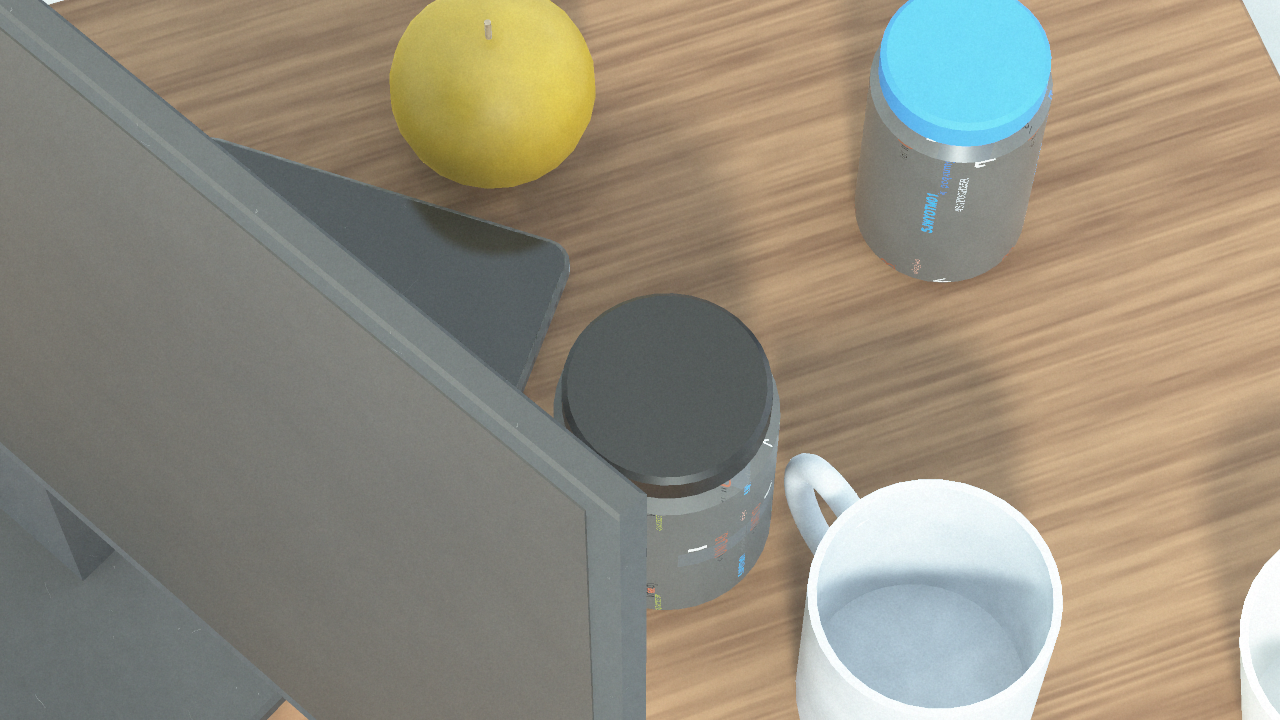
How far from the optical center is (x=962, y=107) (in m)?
1.131

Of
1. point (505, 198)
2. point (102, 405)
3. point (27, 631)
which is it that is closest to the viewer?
point (102, 405)

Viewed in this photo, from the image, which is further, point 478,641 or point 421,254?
point 421,254

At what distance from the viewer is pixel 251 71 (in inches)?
50.13

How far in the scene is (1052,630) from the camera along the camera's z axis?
1.077m

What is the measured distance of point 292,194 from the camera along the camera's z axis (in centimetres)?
124.1

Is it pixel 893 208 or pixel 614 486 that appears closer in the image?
pixel 614 486

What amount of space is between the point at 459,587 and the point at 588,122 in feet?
1.593

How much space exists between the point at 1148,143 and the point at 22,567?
17.75 inches

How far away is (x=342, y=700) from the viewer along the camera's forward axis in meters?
0.950

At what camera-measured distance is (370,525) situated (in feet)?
2.561

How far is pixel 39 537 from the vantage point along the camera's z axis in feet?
3.842

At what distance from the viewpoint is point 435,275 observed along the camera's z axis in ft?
4.023

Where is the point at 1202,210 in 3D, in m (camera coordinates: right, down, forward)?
(0.213, -0.057, 1.247)

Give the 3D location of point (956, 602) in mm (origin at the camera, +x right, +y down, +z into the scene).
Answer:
(113, 86, 1175)

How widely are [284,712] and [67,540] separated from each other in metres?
0.098

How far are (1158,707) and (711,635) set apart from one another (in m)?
0.160
